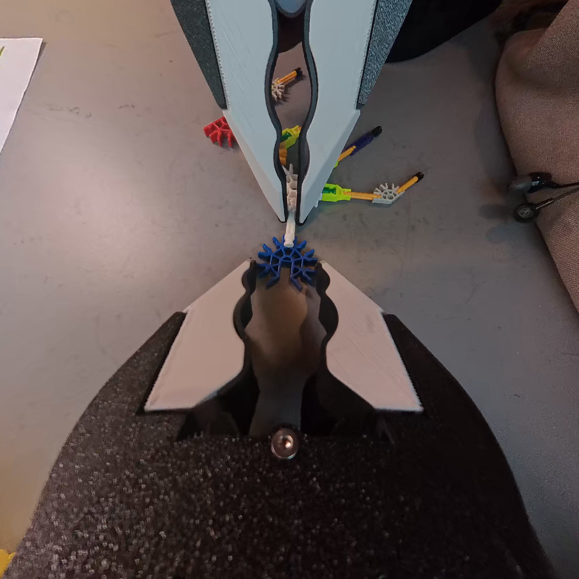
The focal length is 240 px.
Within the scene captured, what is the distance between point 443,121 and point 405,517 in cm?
24.7

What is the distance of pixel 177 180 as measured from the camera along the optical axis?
0.170 m

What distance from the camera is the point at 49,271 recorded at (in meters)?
0.150

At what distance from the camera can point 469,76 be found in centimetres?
20.4

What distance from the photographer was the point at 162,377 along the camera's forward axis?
70 mm

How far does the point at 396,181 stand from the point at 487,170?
70 mm

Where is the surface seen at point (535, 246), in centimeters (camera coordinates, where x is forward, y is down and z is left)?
(16.3, -2.9, -16.5)

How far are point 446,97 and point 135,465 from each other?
289 mm

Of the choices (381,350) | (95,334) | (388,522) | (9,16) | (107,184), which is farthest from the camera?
(9,16)

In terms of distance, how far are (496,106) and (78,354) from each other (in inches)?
13.58

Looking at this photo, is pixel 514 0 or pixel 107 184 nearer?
pixel 107 184

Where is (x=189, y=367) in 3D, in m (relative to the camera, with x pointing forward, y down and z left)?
(0.073, 0.023, 0.030)

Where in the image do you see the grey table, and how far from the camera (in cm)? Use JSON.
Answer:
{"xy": [109, 219], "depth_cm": 16.1}

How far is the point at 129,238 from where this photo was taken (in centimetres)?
15.8

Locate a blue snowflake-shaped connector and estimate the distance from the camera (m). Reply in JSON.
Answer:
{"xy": [286, 260], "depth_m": 0.150}

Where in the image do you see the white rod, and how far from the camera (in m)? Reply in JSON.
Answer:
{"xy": [289, 233], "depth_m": 0.155}

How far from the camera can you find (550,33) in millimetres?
147

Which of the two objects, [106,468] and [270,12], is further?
[270,12]

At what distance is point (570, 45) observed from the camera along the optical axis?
140mm

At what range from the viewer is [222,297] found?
0.103 metres

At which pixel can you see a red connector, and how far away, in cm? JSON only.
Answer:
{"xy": [219, 134], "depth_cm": 17.5}
